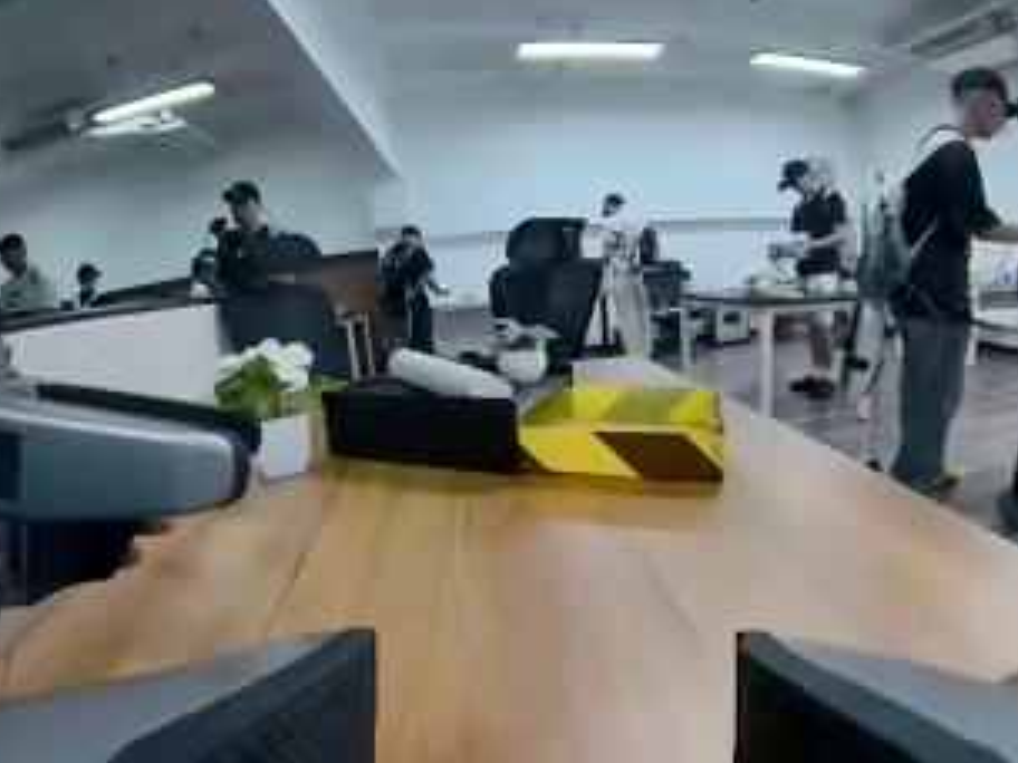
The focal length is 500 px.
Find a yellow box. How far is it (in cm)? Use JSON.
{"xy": [658, 446], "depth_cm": 45.8}
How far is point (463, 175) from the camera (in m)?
4.928
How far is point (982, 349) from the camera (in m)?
3.965
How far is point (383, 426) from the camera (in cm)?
55.0
